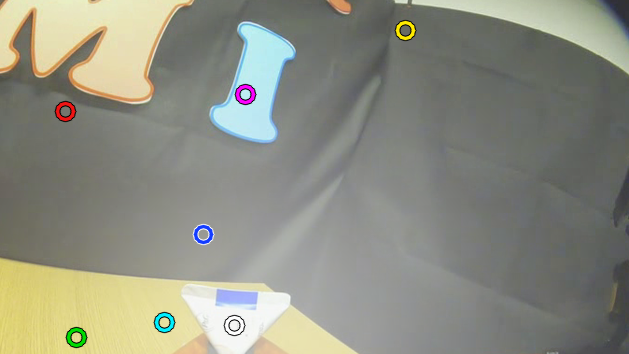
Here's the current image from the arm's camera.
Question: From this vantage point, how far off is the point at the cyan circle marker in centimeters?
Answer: 34.4 centimetres.

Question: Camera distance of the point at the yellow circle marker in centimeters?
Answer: 88.4 centimetres.

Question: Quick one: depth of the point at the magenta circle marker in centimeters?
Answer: 57.5 centimetres.

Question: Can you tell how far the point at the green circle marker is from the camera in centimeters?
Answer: 21.2 centimetres.

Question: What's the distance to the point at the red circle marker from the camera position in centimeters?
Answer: 33.1 centimetres.

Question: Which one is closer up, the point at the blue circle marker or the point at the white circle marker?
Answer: The point at the white circle marker.

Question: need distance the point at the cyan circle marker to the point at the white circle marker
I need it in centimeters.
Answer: 33.7 centimetres.

